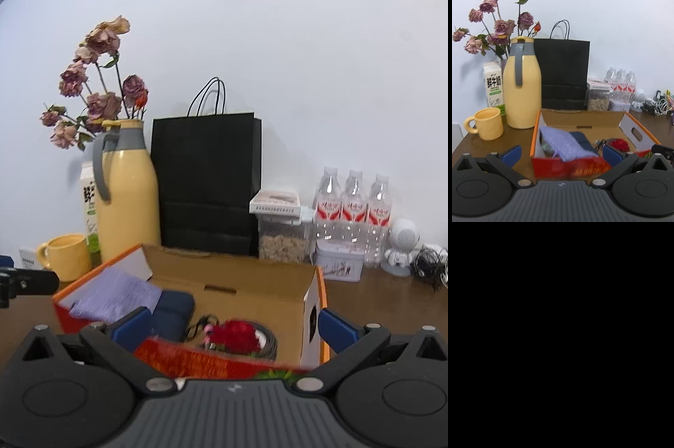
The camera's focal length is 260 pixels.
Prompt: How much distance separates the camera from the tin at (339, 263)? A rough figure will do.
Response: About 0.48 m from the camera.

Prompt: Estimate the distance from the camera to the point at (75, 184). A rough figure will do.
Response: It's 0.80 m away.

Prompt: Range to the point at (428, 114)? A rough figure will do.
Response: It's roughly 0.44 m from the lens.

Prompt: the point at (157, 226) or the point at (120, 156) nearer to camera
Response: Pretty sure it's the point at (120, 156).

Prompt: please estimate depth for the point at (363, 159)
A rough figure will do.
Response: Roughly 0.54 m from the viewpoint.

